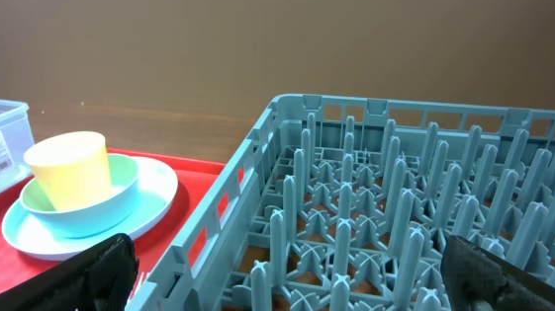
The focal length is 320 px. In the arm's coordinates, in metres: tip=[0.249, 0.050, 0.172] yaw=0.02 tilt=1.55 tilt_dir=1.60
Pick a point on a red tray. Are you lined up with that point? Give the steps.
Red tray: pixel (4, 267)
Going straight down, the gripper lands: below the image
Error right in the image ≈ -0.279 m
Error up in the image ≈ 0.151 m
Image right, in the arm's axes = (cos(yaw), sin(yaw)) = (cos(0.02), sin(0.02)) = (1.000, 0.020)
Image up, in the arm's axes = (-sin(yaw), cos(yaw)) = (-0.020, 1.000)
Move = error right · image right + error up · image up = -0.279 · (1.000, 0.020) + 0.151 · (-0.020, 1.000) = (-0.282, 0.145) m
Target = tip + move = (0.249, 0.050) + (-0.282, 0.145) = (-0.033, 0.195) m
Distance to move = √((-0.282)² + 0.145²) = 0.317 m
Lined up (within 0.02 m)? 0.317 ≥ 0.02, so no
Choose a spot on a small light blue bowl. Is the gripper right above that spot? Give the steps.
Small light blue bowl: pixel (74, 223)
Going straight down, the gripper lands: below the image
Error right in the image ≈ -0.214 m
Error up in the image ≈ 0.173 m
Image right, in the arm's axes = (cos(yaw), sin(yaw)) = (cos(0.02), sin(0.02)) = (1.000, 0.020)
Image up, in the arm's axes = (-sin(yaw), cos(yaw)) = (-0.020, 1.000)
Move = error right · image right + error up · image up = -0.214 · (1.000, 0.020) + 0.173 · (-0.020, 1.000) = (-0.217, 0.169) m
Target = tip + move = (0.249, 0.050) + (-0.217, 0.169) = (0.032, 0.219) m
Distance to move = √((-0.217)² + 0.169²) = 0.275 m
Lined up (within 0.02 m)? 0.275 ≥ 0.02, so no
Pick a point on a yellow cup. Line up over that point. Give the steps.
Yellow cup: pixel (67, 158)
Going straight down, the gripper lands: below the image
Error right in the image ≈ -0.228 m
Error up in the image ≈ 0.210 m
Image right, in the arm's axes = (cos(yaw), sin(yaw)) = (cos(0.02), sin(0.02)) = (1.000, 0.020)
Image up, in the arm's axes = (-sin(yaw), cos(yaw)) = (-0.020, 1.000)
Move = error right · image right + error up · image up = -0.228 · (1.000, 0.020) + 0.210 · (-0.020, 1.000) = (-0.232, 0.205) m
Target = tip + move = (0.249, 0.050) + (-0.232, 0.205) = (0.017, 0.255) m
Distance to move = √((-0.232)² + 0.205²) = 0.310 m
Lined up to begin with (within 0.02 m)? 0.310 ≥ 0.02, so no
